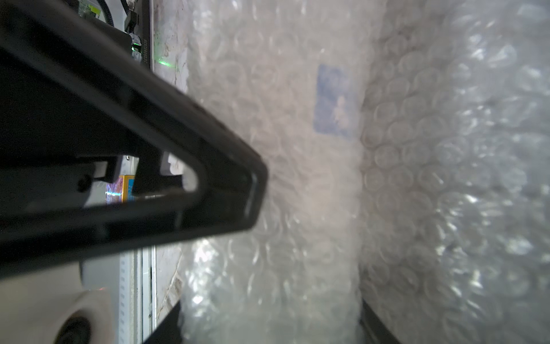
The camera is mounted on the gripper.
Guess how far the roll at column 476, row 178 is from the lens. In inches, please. 3 in
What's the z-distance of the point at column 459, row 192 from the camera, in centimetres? 7 cm
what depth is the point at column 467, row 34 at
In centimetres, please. 7 cm
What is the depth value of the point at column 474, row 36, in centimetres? 7 cm
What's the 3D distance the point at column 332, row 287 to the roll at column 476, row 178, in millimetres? 65 mm
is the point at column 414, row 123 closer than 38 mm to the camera no
